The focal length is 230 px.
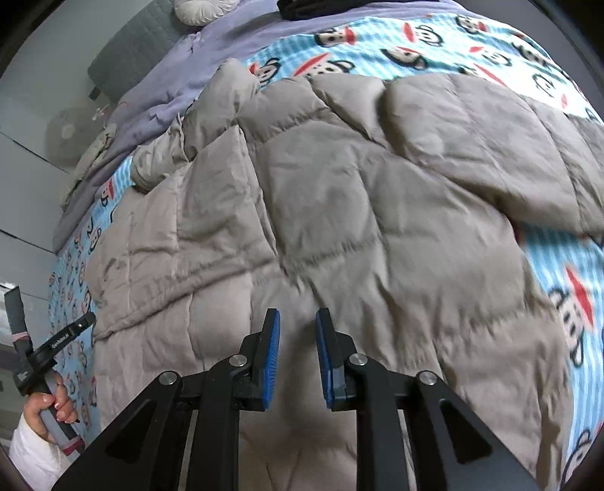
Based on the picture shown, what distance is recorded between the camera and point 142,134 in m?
0.351

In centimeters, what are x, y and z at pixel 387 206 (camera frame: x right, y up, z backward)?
(4.8, 2.7, -11.4)

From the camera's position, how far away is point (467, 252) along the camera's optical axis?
0.095 metres

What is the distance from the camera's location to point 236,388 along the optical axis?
0.211 ft

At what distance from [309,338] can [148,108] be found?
650mm

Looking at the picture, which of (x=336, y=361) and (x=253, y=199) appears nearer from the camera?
(x=336, y=361)

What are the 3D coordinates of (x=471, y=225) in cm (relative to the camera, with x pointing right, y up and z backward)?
(9.2, 1.7, -9.6)

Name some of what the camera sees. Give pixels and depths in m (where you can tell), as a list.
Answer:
- round pillow (204,9)
- jacket (339,208): 0.126 m
- fan (68,132)

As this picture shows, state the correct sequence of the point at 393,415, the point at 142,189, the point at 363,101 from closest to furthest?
the point at 393,415, the point at 363,101, the point at 142,189

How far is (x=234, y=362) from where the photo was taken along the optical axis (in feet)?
0.234

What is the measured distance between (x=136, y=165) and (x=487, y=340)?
0.338 meters

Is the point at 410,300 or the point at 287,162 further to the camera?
the point at 287,162

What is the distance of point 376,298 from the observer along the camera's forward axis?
0.109 meters

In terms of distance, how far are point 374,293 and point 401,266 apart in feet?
0.063

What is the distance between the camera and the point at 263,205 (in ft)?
0.474

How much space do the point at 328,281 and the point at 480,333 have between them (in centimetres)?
8.6

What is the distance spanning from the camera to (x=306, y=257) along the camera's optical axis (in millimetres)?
128

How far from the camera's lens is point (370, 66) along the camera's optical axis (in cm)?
18.1
